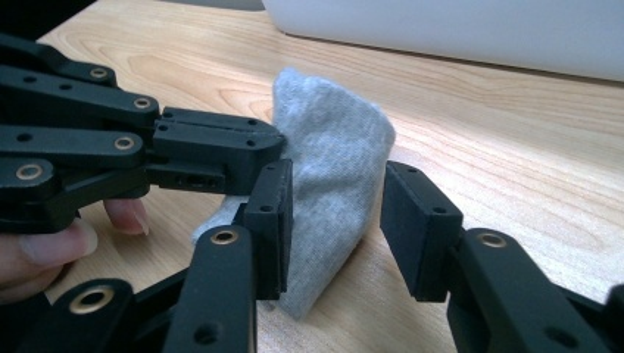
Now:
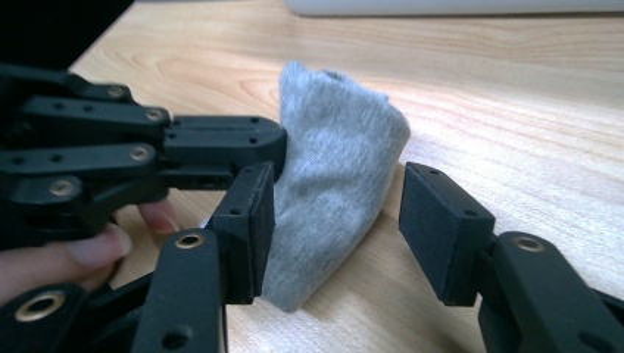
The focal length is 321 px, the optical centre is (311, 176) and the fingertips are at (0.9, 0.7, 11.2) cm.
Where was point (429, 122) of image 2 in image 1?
[407, 153]
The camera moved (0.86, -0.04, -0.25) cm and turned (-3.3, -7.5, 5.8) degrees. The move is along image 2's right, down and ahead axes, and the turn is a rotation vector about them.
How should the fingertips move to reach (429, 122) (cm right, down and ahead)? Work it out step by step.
In image 1: (407, 153)
Lens distortion: small
Corrected for the turn = (407, 153) rotated by (3.3, 7.5, -5.8) degrees = (452, 120)
Shift in x = 452 - 429 = 23 px
Pixels from centre = 452 - 311 = 141 px
Depth = (focal length * move right - pixels from centre * move ahead) / shift = (321 * 0.86 - 141 * (-0.25)) / 23 = (276.06 - (-35.25)) / 23 = 311.31 / 23 = 13.5 cm
Right of the camera = (x - centre x) * depth / focal length = (429 - 311) * 13.5 / 321 = 5.0 cm
Down from the camera = (y - centre y) * depth / focal length = (122 - 176) * 13.5 / 321 = -2.3 cm
Offset = (right, down, depth) - fingertips = (5.0, -2.3, 13.5) - (0.9, 0.7, 11.2) = (4.1, -3.0, 2.3) cm
Is that point where the fingertips would close? no
